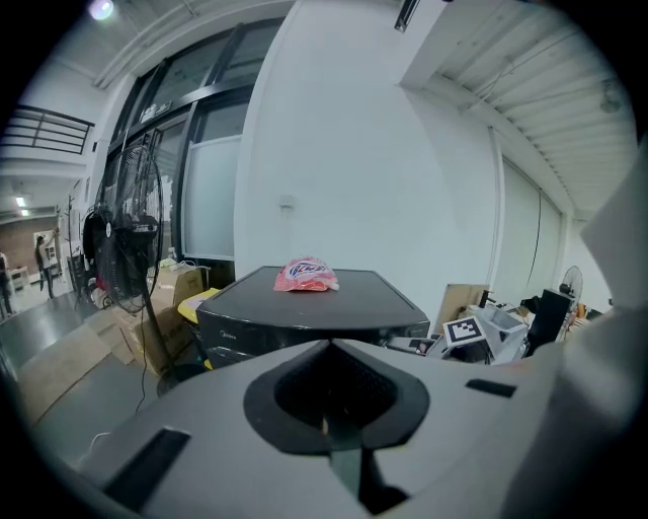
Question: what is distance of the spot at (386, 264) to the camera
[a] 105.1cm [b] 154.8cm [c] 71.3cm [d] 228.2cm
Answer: a

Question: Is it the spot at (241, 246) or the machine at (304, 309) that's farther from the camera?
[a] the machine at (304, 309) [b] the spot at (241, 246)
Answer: b

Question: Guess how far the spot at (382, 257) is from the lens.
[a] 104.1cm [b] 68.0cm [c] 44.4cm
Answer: a

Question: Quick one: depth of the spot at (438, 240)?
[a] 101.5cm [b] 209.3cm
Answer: a

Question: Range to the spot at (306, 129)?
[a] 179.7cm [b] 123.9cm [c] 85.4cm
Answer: c

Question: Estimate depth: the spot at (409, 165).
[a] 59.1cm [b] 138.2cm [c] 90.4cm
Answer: c

